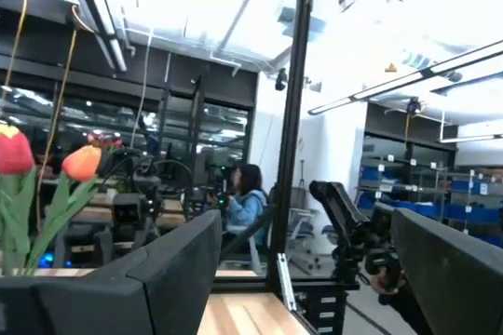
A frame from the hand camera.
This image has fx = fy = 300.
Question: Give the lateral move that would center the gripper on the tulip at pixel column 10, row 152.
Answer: left 307 mm

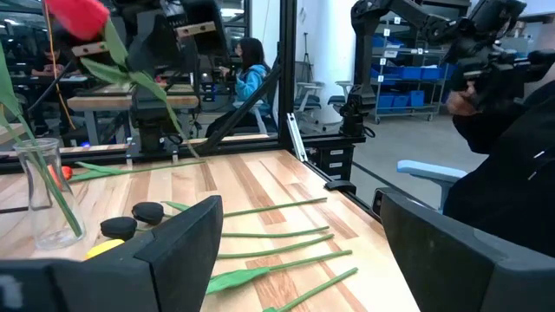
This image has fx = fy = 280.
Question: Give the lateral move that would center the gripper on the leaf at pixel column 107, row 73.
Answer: left 194 mm

